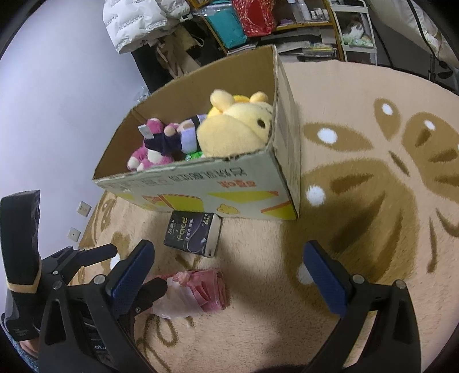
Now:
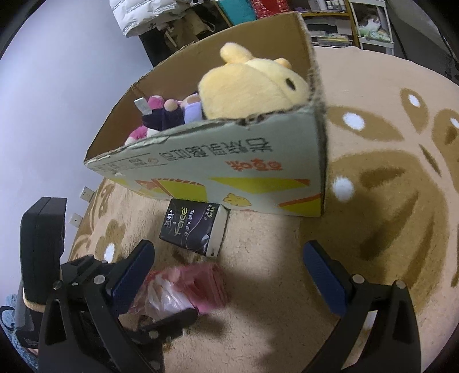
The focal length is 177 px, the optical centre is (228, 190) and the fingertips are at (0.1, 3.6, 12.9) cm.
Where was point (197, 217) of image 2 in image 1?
[196, 224]
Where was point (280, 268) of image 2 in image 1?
[266, 263]
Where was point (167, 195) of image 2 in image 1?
[168, 208]
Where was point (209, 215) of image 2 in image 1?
[205, 222]
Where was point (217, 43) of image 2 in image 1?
[206, 74]
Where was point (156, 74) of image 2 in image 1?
[154, 100]
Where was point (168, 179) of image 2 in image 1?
[172, 195]
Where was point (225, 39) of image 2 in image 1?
[213, 72]
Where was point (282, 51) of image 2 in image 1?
[261, 84]
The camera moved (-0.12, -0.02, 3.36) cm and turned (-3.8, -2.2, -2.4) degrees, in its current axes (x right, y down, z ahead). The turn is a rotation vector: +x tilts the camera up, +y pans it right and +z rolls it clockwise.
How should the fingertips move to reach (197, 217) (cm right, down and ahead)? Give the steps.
In image 1: (196, 224)
Lens distortion: small
With the camera's turn undone = (196, 224) rotated by (3.8, 2.2, 2.4) degrees = (202, 211)
Parallax in y = 211 - 217 = -6 px, too small to triangulate
Depth by eye ~ 14.6 cm
Right of the camera = (x - centre x) * depth / focal length = (197 - 228) * 14.6 / 177 = -2.6 cm
Down from the camera = (y - centre y) * depth / focal length = (217 - 190) * 14.6 / 177 = 2.2 cm
From the fingertips = (right, down, depth) - fingertips = (-2.6, 2.2, 14.6) - (0.1, 3.6, 12.9) = (-2.7, -1.4, 1.7) cm
Would the fingertips close on that exact spot? no
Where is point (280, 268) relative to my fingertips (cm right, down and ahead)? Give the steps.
In image 1: (266, 263)
Lens distortion: too large to triangulate
Depth by eye ~ 11.7 cm
Right of the camera ~ 3.8 cm
Down from the camera ~ 5.8 cm
From the fingertips = (right, down, depth) - fingertips = (3.8, 5.8, 11.7) - (0.1, 3.6, 12.9) = (3.7, 2.2, -1.2) cm
Would the fingertips close on that exact spot? maybe
